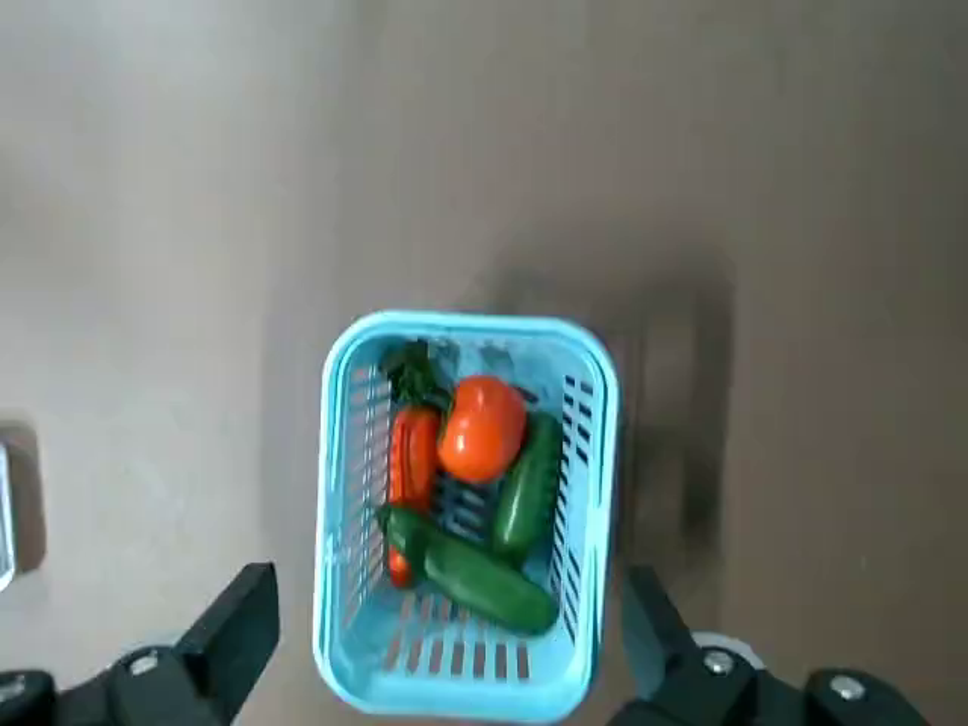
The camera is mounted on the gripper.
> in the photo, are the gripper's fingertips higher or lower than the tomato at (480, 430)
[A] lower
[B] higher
[A]
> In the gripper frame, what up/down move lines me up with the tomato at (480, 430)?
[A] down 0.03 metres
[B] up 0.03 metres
[A]
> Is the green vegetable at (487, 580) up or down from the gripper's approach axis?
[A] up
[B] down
[B]
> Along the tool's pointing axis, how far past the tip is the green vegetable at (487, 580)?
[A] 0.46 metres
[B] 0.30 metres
[B]
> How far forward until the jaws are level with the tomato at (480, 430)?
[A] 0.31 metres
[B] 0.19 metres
[A]
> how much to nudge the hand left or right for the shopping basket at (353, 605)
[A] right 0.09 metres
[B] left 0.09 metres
[B]
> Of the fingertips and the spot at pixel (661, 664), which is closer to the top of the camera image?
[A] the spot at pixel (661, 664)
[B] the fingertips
[B]
